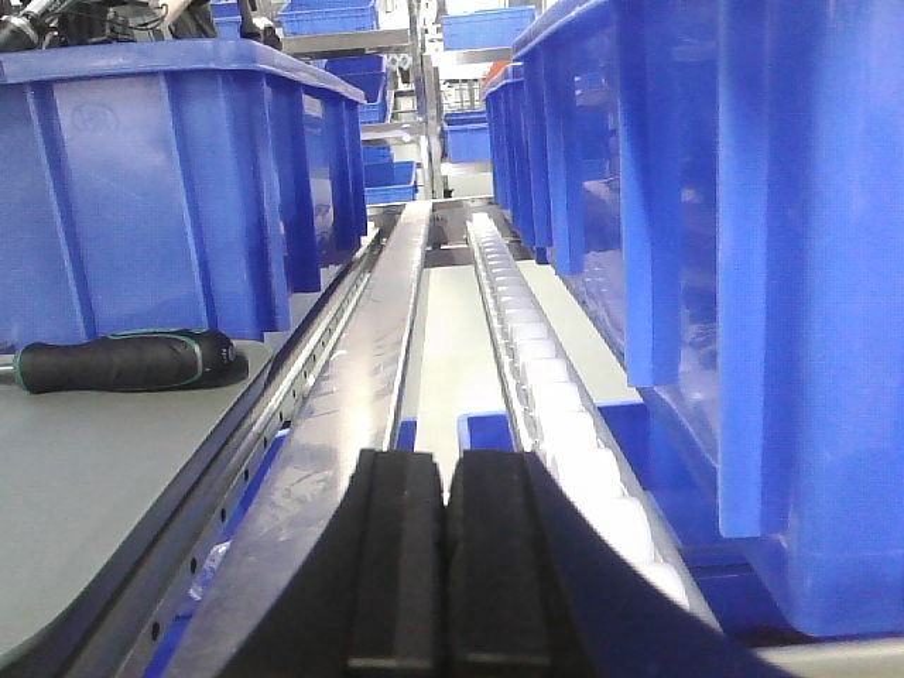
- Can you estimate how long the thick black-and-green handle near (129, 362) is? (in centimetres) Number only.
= 11.2
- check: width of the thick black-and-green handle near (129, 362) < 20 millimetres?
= no
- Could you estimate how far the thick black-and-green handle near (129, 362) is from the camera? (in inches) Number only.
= 13.4
